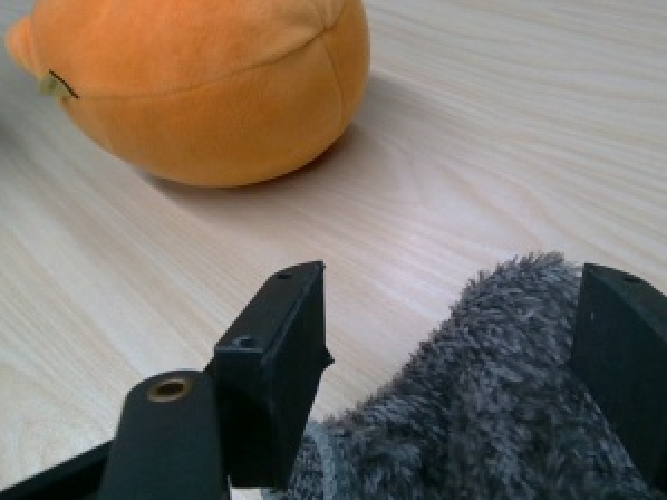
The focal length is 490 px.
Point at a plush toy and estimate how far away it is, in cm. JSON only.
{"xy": [210, 83], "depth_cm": 17.3}
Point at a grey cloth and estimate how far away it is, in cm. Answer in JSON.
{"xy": [489, 438], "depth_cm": 10.5}
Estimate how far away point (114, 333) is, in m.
0.190
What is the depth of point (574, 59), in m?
0.277
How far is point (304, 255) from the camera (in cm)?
20.5
